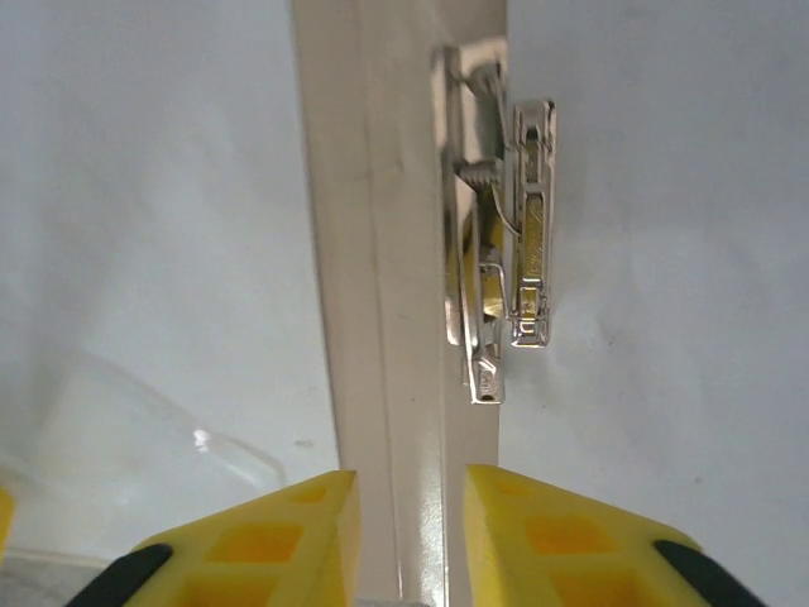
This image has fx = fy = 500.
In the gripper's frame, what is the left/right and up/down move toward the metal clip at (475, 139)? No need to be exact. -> right 19 millimeters, up 54 millimeters
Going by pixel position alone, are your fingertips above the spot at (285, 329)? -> no
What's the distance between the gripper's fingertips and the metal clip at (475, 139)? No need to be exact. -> 96 millimeters
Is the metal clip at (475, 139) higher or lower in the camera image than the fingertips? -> higher
